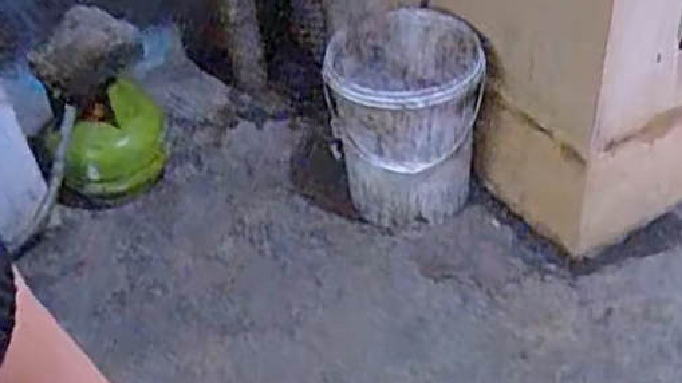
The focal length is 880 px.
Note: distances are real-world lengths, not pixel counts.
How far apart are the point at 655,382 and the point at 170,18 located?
4.259 feet

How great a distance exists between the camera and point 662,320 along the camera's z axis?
1.569m

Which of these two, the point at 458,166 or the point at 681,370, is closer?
the point at 681,370

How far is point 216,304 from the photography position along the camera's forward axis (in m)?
1.715

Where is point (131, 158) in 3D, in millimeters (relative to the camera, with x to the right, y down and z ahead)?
(-409, -63, 1762)

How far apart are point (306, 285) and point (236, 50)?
580 mm

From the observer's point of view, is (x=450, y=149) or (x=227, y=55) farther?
(x=227, y=55)

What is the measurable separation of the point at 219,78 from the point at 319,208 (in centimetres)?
43.2

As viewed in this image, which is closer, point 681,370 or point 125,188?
point 681,370

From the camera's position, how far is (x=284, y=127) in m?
1.852

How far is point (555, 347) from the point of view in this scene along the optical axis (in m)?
1.591

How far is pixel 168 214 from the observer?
1.797 m

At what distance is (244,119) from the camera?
76.30 inches

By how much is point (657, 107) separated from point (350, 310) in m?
0.721

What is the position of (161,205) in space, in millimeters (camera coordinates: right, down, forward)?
(-360, 29, 1797)

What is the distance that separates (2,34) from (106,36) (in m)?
0.181

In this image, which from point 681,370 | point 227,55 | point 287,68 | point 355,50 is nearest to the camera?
point 681,370

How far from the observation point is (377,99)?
158.5 centimetres

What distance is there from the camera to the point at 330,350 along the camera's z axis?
1611mm

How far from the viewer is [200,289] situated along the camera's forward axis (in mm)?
1723

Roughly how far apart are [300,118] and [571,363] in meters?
0.726

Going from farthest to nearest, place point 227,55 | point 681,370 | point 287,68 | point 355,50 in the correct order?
point 227,55 → point 287,68 → point 355,50 → point 681,370

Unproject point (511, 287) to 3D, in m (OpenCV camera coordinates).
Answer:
(0.329, 0.185, 1.671)
